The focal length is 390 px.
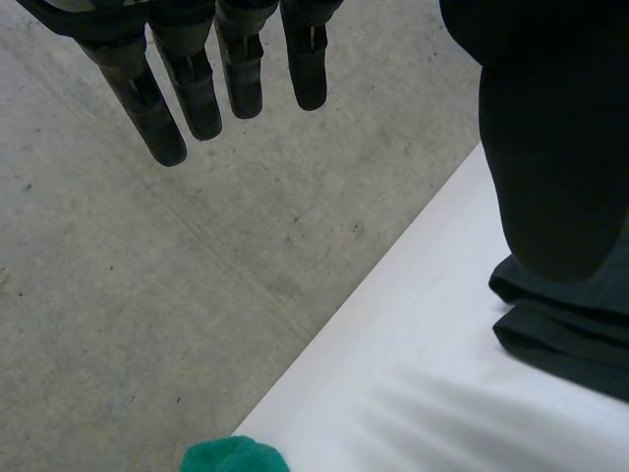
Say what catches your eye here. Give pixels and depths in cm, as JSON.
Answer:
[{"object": "trousers", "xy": [566, 339], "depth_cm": 25.0}, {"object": "grey concrete wall", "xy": [148, 294], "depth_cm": 60.6}]

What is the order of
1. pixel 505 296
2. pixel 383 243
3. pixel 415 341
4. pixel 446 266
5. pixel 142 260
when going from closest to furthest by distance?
pixel 505 296
pixel 415 341
pixel 446 266
pixel 142 260
pixel 383 243

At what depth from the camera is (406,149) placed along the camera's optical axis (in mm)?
795

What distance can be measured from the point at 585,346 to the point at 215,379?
1.726ft

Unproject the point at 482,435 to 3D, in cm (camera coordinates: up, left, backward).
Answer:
(-12.4, -10.6, -24.3)

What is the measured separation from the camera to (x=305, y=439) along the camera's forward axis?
0.410 meters

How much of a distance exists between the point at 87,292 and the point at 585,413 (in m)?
0.616

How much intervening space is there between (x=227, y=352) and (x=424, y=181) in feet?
1.660

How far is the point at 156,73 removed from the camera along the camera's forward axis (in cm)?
65.7

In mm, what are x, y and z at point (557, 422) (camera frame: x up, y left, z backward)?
(-102, -134, -212)

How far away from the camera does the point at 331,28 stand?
785 millimetres

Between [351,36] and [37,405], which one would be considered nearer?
[37,405]

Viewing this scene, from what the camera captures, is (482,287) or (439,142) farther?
(439,142)

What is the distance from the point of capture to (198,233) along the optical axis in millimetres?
643

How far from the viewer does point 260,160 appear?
69.5 centimetres

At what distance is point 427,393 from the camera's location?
0.315 m

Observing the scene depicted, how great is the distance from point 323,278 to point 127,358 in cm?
34.1

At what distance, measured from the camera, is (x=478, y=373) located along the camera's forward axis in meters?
0.288
